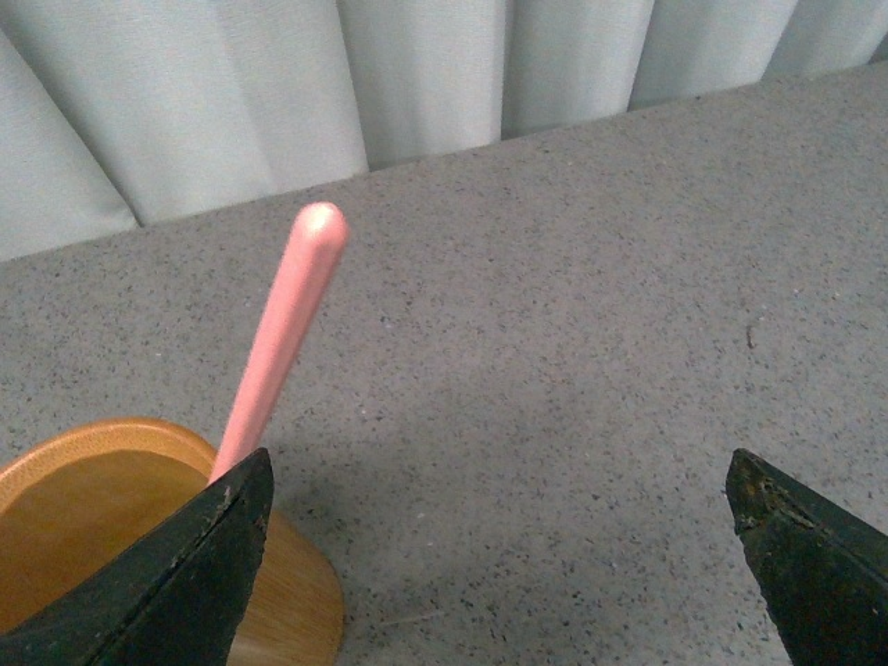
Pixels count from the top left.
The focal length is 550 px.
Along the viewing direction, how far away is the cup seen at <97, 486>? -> approx. 164 mm
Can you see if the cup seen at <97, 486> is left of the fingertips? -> yes
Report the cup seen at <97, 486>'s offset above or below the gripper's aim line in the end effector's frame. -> down: 50 mm
